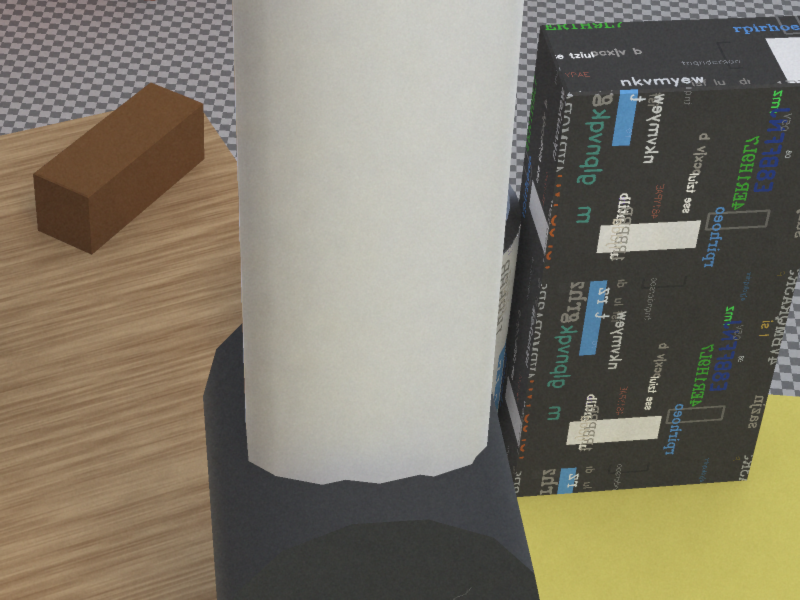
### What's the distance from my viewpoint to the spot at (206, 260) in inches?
29.8

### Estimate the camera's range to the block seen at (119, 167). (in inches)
29.6

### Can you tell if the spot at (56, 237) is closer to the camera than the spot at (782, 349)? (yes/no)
yes

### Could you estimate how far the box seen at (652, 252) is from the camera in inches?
23.7

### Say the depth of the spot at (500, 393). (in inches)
26.7

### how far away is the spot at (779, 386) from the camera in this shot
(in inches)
77.6

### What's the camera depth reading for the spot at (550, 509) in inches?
26.2

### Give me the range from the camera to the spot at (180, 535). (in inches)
25.5

